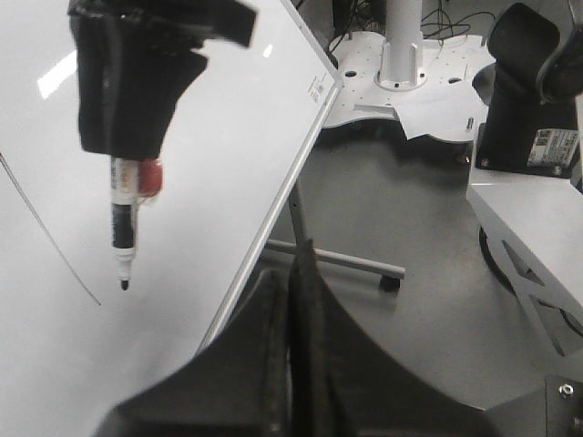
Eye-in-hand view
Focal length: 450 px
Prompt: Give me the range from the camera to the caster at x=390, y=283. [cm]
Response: 140.1 cm

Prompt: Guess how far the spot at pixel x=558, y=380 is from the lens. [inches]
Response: 13.0 in

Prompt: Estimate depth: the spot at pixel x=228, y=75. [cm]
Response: 57.4 cm

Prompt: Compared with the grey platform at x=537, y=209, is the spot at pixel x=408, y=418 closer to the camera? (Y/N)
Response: Y

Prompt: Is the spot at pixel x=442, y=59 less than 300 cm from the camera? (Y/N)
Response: Y

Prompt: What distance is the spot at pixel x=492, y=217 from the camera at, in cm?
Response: 49.0 cm

